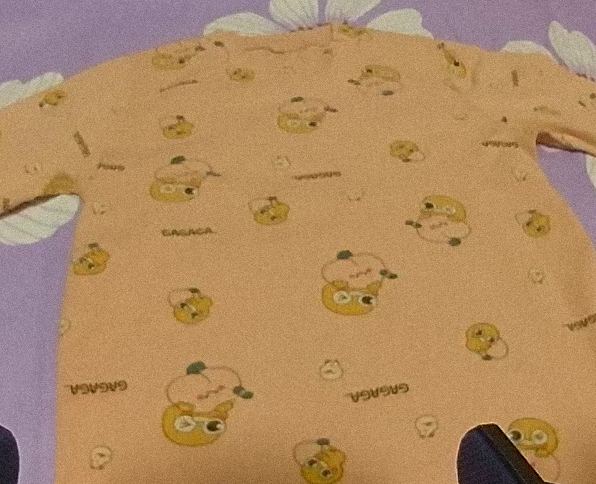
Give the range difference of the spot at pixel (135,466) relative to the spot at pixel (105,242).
-7.4 cm

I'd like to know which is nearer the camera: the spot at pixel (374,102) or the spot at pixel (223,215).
the spot at pixel (223,215)

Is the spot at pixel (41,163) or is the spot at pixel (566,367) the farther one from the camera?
the spot at pixel (41,163)

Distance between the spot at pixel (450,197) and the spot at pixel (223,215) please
15.6 cm

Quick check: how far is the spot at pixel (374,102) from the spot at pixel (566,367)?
25.3 cm

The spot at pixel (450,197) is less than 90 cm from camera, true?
yes

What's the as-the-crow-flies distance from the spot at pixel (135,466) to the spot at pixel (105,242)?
13.9 cm

